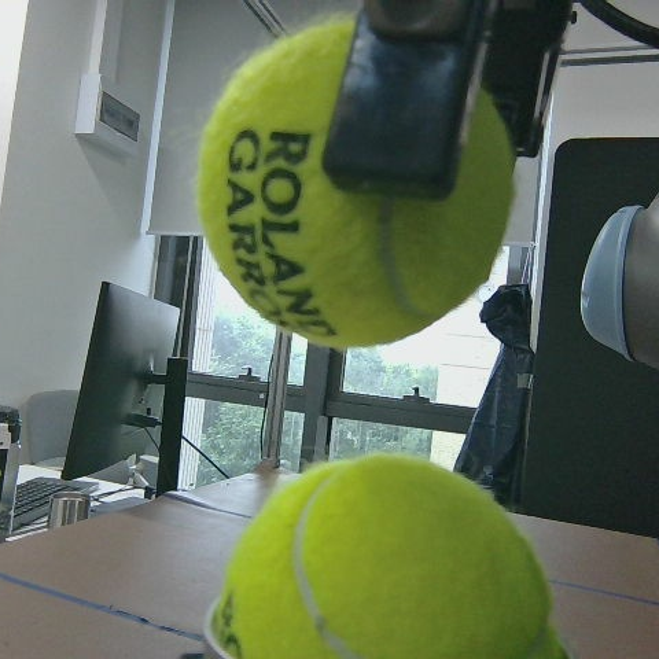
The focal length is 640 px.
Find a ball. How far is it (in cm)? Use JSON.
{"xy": [346, 268], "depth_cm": 12.1}
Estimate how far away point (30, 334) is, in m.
2.392
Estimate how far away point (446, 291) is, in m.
0.130
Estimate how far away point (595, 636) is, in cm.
67.4
